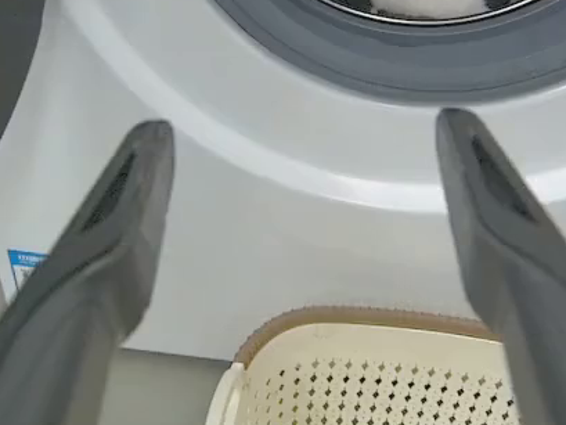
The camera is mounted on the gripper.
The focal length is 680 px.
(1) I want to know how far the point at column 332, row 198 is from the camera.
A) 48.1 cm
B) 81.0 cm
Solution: A
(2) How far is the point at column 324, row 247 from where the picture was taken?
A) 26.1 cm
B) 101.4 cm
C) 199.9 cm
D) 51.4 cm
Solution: D
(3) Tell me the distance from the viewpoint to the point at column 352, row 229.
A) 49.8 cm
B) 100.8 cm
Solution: A
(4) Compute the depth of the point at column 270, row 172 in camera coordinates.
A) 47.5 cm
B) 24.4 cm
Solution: A
